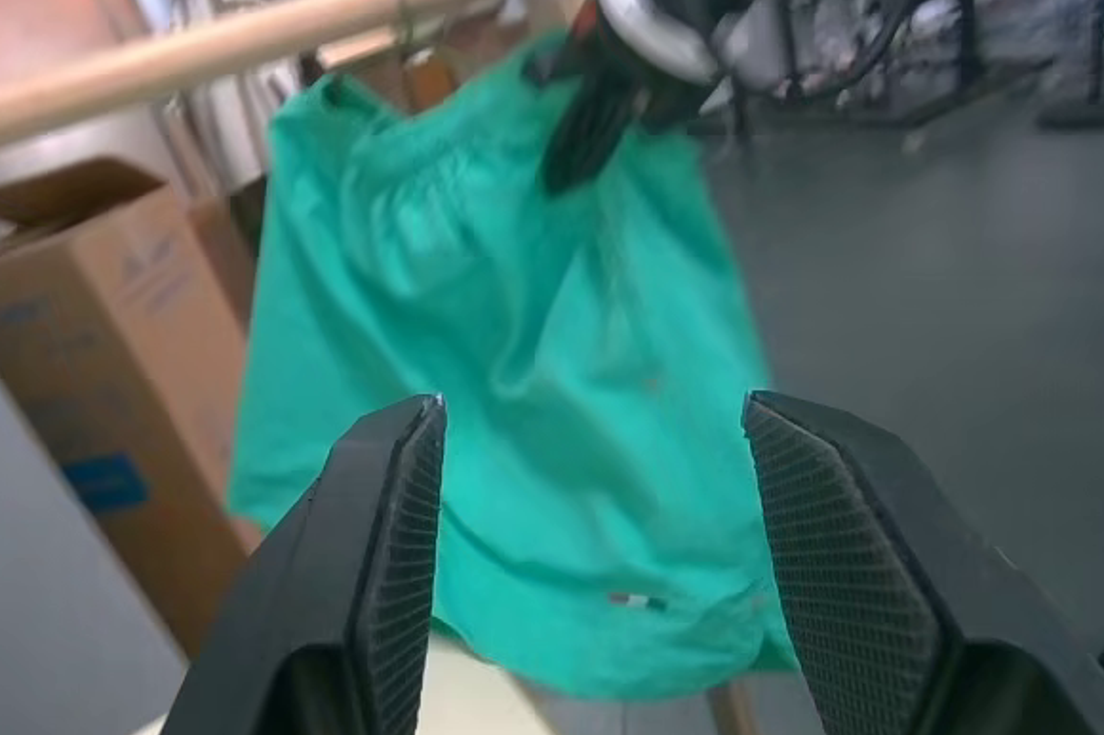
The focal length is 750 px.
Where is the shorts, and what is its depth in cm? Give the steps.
Pixel: (516, 408)
Edge pixels: (466, 84), (520, 674)
Apparent size = √((520 - 466)² + (674 - 84)²) = 592 px
Real size ≈ 27.6 cm
Distance from the camera = focal length × real size / apparent size = 750 × 27.6 / 592 = 35.0 cm
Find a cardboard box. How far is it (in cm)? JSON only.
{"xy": [117, 328], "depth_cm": 88.9}
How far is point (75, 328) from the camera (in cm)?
89.5
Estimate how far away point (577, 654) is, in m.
0.347
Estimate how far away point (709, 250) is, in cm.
35.1
